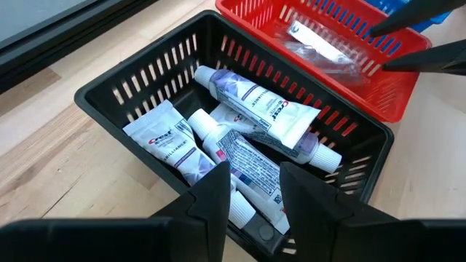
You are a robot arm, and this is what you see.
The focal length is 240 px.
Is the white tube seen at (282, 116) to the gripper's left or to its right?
Right
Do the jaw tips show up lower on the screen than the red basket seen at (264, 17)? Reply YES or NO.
YES
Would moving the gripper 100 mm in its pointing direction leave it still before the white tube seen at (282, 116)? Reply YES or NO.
NO
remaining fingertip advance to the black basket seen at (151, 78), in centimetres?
Around 6.1 cm
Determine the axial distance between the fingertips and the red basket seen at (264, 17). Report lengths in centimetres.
Around 16.9 cm
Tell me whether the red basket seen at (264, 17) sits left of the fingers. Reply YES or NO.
NO
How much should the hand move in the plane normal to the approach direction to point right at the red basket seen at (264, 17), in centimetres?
2.0 cm to the right, 8.5 cm up
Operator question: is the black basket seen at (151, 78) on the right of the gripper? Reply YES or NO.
NO
